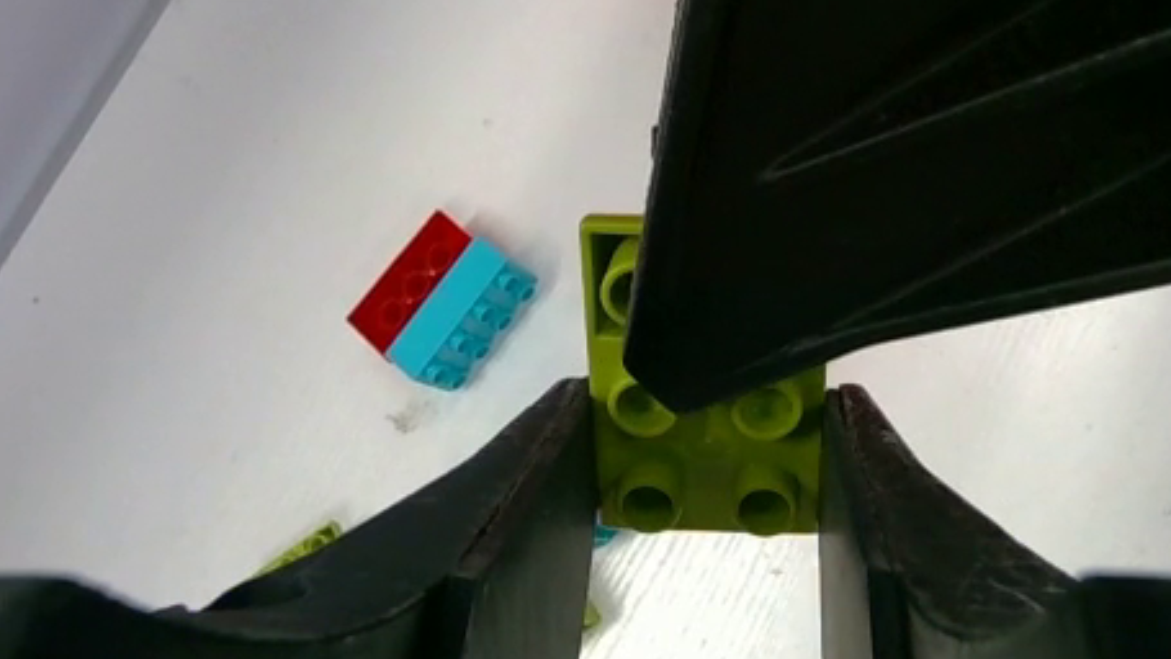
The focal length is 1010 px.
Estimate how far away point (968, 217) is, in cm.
10.1
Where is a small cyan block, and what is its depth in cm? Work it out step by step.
Position in the image: (485, 289)
Opposite edges: (418, 379), (508, 259)
Size in pixels = √((508 - 418)² + (379 - 259)²) = 150 px
Physical size ≈ 6.1 cm
Distance from the camera = focal length × physical size / size in pixels = 1010 × 6.1 / 150 = 41.1 cm
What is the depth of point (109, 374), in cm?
48.7
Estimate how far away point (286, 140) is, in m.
0.50
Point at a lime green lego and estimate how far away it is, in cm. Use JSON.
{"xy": [732, 464], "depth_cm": 13.5}
